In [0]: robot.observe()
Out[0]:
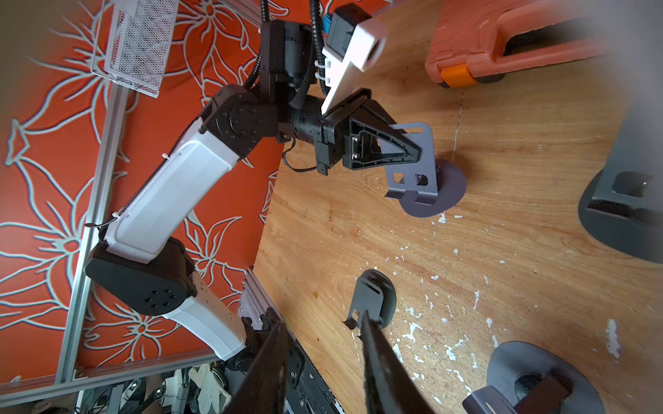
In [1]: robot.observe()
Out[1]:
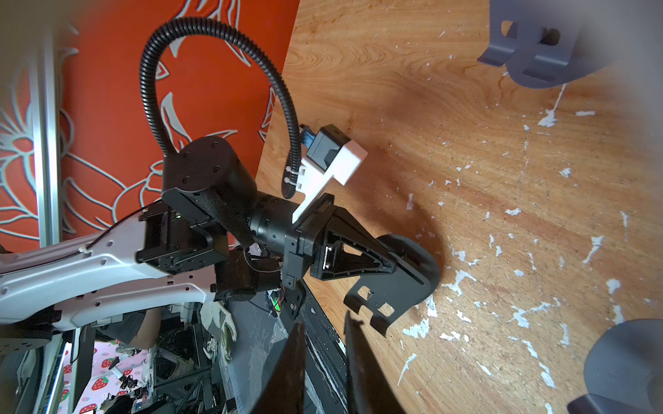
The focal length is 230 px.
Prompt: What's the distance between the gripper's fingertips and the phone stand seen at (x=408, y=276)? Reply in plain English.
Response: Approximately 6.6 inches.

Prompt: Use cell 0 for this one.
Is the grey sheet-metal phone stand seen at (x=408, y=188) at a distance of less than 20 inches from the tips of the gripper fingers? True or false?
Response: True.

